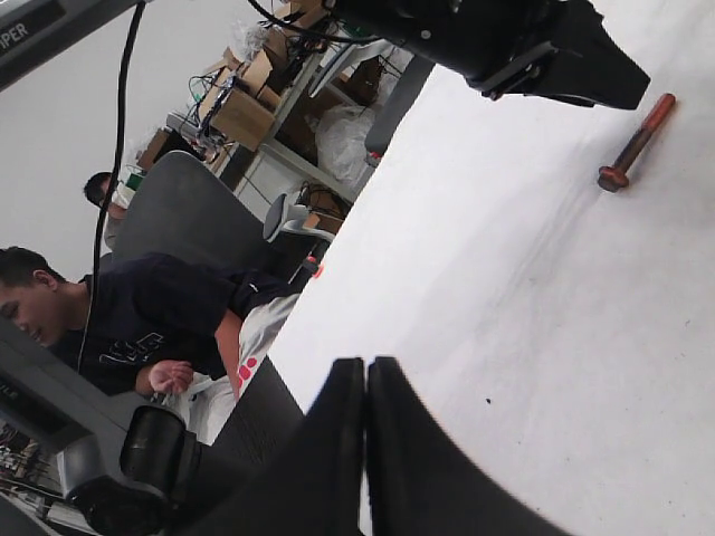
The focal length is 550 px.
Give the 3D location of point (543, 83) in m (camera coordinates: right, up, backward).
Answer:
(0.094, 0.083, -0.286)

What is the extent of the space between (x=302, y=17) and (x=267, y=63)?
0.227 metres

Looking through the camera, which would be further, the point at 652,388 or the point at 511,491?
the point at 511,491

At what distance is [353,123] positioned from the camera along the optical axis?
8.298ft

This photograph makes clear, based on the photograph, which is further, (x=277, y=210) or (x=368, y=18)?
(x=277, y=210)

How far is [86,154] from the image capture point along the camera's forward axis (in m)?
3.225

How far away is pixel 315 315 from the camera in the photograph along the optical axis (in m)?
0.650

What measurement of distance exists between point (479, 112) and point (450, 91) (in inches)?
4.32

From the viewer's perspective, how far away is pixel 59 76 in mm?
3131

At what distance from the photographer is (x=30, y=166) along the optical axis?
10.320ft

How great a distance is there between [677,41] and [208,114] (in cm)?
202.9

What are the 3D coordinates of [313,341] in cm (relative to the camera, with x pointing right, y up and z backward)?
(-5.6, -11.1, -61.5)

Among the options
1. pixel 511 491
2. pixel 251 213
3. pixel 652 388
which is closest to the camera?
pixel 652 388

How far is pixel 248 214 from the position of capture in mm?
1593

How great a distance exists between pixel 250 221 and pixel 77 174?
213.3cm

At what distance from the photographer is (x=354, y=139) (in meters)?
2.471

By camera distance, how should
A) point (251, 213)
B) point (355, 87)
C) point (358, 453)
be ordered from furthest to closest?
point (355, 87)
point (251, 213)
point (358, 453)

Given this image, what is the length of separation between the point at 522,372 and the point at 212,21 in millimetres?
3403

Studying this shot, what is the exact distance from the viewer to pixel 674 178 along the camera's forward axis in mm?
319

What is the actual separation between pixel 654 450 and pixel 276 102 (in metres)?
2.148

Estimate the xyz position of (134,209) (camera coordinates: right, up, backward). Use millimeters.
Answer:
(-667, 97, -1610)

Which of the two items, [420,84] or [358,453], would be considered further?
[420,84]

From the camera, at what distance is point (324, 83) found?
1.884 meters
